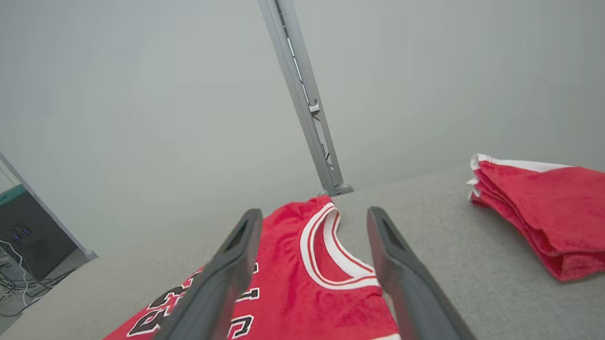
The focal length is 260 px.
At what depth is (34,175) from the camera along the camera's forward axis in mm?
865

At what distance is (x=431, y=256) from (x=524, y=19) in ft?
2.04

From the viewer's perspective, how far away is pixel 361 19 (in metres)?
0.61

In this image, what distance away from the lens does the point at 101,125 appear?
30.26 inches

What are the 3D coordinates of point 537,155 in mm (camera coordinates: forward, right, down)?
(680, 638, -41)

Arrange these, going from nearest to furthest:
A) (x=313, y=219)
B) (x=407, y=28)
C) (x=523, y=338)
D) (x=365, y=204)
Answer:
(x=523, y=338) → (x=313, y=219) → (x=365, y=204) → (x=407, y=28)

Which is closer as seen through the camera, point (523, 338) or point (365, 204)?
point (523, 338)

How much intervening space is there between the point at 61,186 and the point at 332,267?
102.1 cm

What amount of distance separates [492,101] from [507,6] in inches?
8.05

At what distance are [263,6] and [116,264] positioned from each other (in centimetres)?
64.2

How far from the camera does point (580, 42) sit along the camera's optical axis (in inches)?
22.23

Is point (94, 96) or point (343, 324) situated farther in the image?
point (94, 96)

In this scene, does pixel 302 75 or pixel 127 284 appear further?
pixel 302 75

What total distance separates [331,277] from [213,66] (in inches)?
23.61

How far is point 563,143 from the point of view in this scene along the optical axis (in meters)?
0.66

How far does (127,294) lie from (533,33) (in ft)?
3.15

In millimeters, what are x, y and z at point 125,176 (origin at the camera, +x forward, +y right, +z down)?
(837, -562, 22)

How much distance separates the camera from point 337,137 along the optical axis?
2.407 feet

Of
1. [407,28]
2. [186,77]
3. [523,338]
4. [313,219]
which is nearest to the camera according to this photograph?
[523,338]

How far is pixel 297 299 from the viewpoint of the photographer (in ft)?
0.87

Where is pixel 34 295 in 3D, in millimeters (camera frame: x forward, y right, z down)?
(1383, -1511, 703)

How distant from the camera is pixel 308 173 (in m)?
0.78

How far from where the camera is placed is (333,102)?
2.279ft
